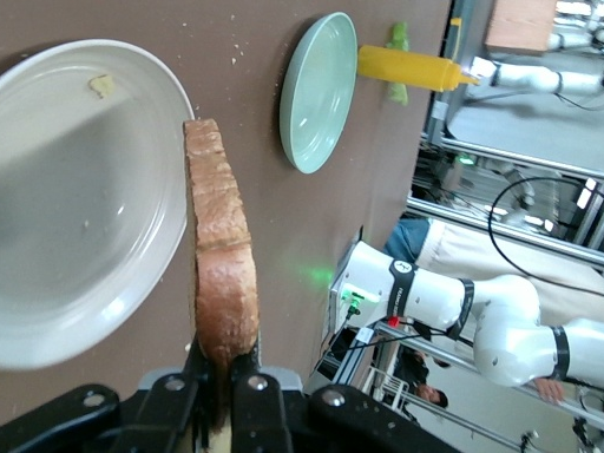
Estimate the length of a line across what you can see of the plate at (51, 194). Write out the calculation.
Real span ~ 19.1 cm
Opposite edges: (41, 366), (62, 45)
Apparent span = sqrt((62 - 41)**2 + (366 - 45)**2) = 322 px
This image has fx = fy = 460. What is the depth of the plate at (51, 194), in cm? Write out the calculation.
Depth = focal length * real span / apparent span = 460 * 19.1 / 322 = 27.3 cm
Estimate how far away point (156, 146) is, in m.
0.330
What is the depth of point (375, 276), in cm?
98.8
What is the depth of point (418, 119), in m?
1.402
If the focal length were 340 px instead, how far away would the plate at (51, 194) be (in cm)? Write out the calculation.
Depth = focal length * real span / apparent span = 340 * 19.1 / 322 = 20.2 cm
